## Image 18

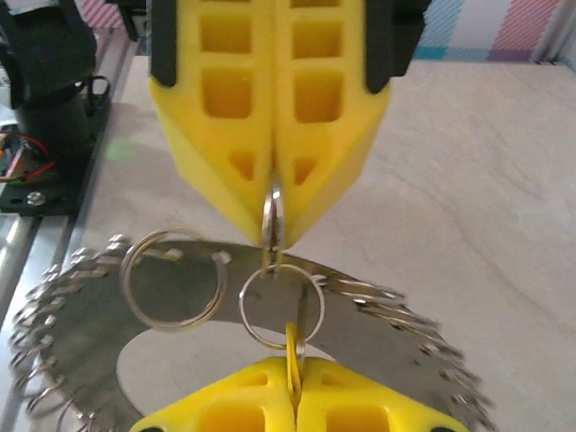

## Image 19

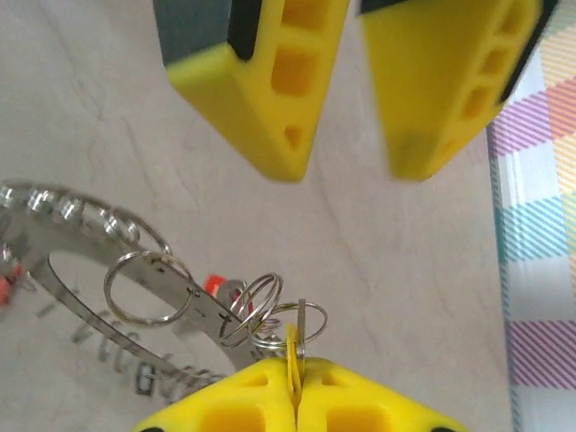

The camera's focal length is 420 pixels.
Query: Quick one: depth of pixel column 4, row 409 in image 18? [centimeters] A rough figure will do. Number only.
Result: 26
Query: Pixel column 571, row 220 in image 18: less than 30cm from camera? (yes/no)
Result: No
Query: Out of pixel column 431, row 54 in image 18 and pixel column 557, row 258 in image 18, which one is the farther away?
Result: pixel column 431, row 54 in image 18
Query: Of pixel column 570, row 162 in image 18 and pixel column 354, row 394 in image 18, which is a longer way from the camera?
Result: pixel column 570, row 162 in image 18
